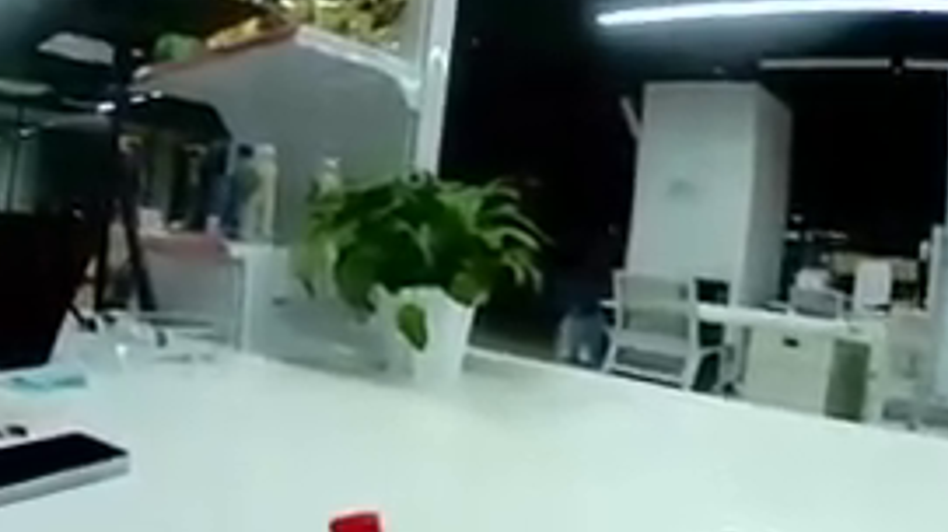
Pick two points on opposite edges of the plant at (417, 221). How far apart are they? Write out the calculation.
True size ≈ 15.5 cm
Edge pixels: (413, 175), (423, 283)
Size in pixels = sqrt((423 - 413)^2 + (283 - 175)^2) = 108 px
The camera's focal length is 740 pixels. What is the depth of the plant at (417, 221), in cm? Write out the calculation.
Distance from the camera = focal length * true size / size in pixels = 740 * 15.5 / 108 = 106.2 cm
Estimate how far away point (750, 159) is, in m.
5.500
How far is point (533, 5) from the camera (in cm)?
454.0
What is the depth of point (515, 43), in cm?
526.2
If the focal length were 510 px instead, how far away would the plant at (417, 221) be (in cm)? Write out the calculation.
Distance from the camera = focal length * true size / size in pixels = 510 * 15.5 / 108 = 73.2 cm
